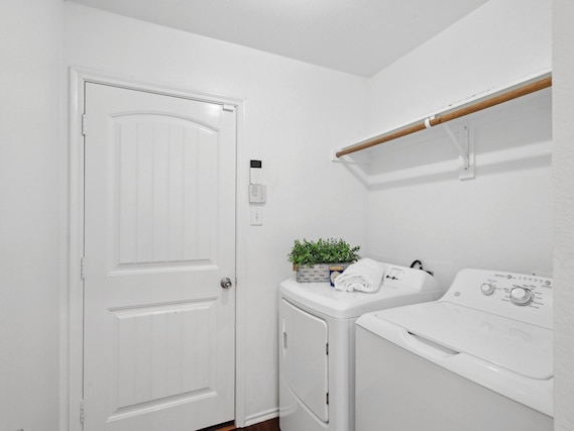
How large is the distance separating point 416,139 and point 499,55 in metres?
0.60

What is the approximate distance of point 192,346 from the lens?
71.2 inches

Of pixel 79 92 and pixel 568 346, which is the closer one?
pixel 568 346

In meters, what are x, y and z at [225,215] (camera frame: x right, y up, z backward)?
(-0.39, 0.00, -1.91)

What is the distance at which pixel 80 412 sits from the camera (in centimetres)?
156

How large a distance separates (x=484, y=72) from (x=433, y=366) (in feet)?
4.97

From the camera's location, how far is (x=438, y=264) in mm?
1814

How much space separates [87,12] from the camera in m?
1.60

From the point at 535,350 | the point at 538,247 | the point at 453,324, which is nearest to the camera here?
the point at 535,350

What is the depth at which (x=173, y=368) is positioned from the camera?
69.2 inches

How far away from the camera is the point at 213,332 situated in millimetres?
1862

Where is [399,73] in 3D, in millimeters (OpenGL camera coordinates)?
(805, 1013, -2110)

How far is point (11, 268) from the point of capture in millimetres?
953

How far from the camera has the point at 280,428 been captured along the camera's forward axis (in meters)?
1.86

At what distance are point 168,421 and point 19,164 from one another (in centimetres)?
157

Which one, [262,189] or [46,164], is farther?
[262,189]

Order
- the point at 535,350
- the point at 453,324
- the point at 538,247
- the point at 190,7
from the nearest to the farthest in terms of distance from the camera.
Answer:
the point at 535,350 < the point at 453,324 < the point at 538,247 < the point at 190,7

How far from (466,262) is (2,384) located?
200cm

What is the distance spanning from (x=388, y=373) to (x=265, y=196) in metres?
1.26

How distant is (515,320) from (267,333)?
4.53ft

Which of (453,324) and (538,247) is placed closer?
(453,324)

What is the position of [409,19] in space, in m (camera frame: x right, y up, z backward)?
(0.70, 1.13, -1.71)

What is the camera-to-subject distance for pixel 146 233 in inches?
68.0
